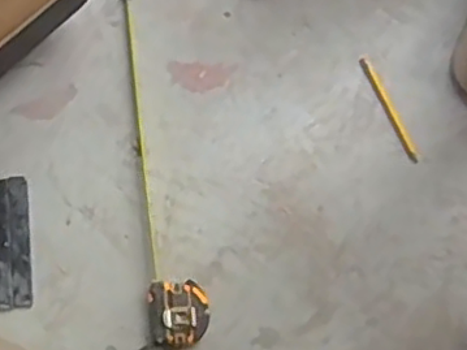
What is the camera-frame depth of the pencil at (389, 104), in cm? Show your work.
Edges: (361, 57), (417, 163)
Actual size across the view: about 13.7 cm
Apparent size = sqrt((417 - 361)^2 + (163 - 57)^2) = 120 px
Focal length: about 770 px
Depth = focal length * actual size / apparent size = 770 * 13.7 / 120 = 87.9 cm
